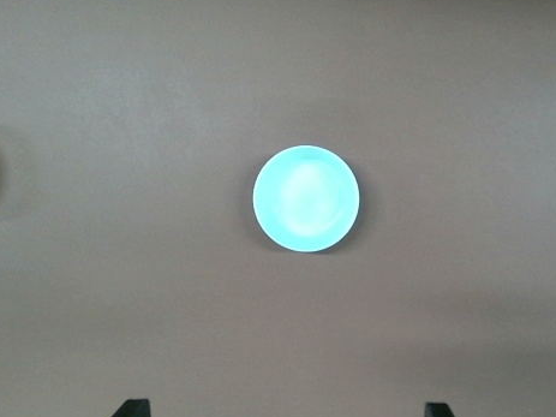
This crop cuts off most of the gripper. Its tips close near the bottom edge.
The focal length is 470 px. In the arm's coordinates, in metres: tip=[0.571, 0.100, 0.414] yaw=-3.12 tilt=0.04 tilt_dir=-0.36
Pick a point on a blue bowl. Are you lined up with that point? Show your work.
Blue bowl: pixel (305, 200)
Where the gripper would land: (322, 257)
Offset right in the image ≈ -0.019 m
Offset up in the image ≈ 0.071 m
Image right, in the arm's axes = (cos(yaw), sin(yaw)) = (cos(-3.12), sin(-3.12)) = (-1.000, -0.022)
Image up, in the arm's axes = (-sin(yaw), cos(yaw)) = (0.022, -1.000)
Move = offset right × image right + offset up × image up = -0.019 × (-1.000, -0.022) + 0.071 × (0.022, -1.000) = (0.021, -0.071) m
Target = tip + move = (0.571, 0.100) + (0.021, -0.071) = (0.592, 0.029) m
Distance to move = √(0.021² + (-0.071)²) = 0.074 m
Lined up (within 0.02 m)? 0.074 ≥ 0.02, so no
